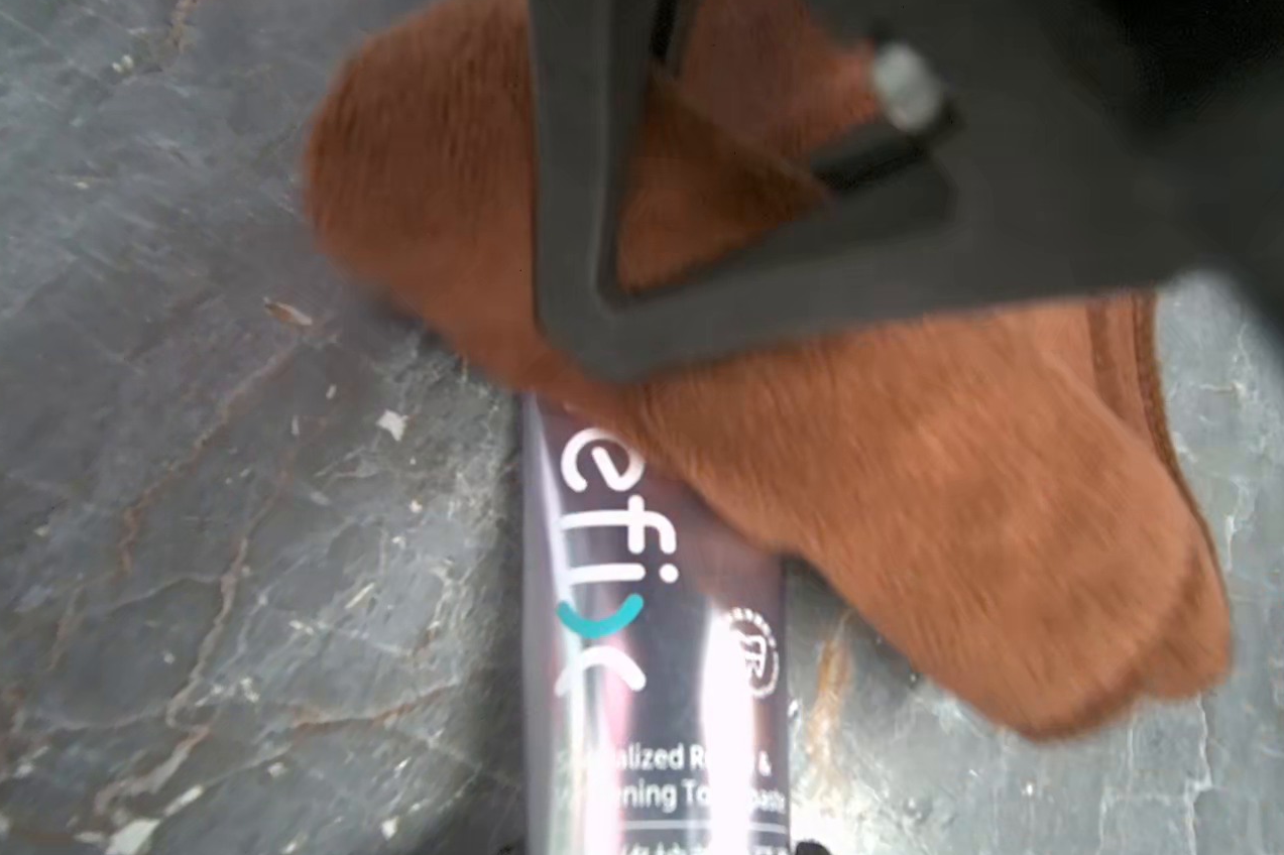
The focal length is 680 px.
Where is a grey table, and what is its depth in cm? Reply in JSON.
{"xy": [45, 560], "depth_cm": 9.4}
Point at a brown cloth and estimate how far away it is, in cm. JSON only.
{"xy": [937, 519], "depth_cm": 9.9}
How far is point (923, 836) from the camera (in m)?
0.12
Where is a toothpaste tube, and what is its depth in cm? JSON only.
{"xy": [655, 655], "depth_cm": 8.8}
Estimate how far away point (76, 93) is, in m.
0.12
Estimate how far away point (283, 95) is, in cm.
12.6
